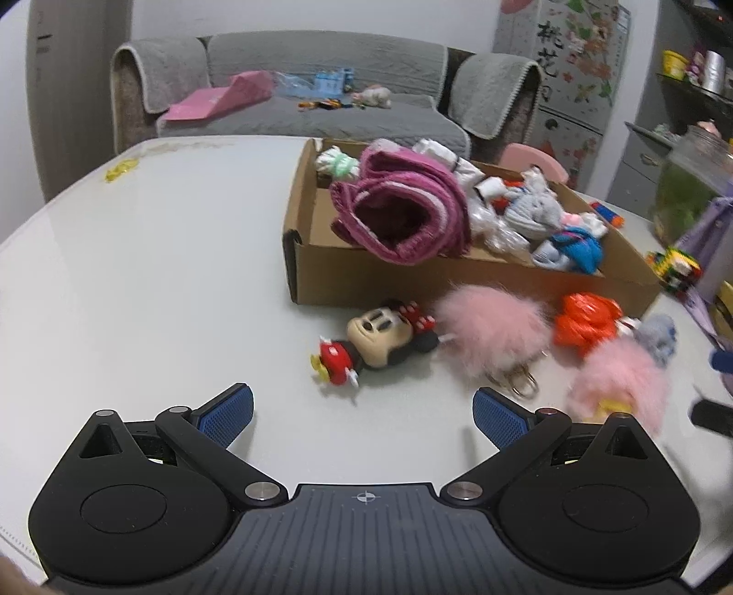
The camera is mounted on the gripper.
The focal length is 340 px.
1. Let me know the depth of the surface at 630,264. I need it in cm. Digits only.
26
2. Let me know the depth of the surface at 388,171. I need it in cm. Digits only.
17
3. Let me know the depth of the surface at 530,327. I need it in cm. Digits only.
18
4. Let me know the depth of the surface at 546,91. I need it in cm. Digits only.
106
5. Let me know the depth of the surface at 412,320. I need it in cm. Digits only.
18
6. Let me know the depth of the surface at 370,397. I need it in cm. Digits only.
17
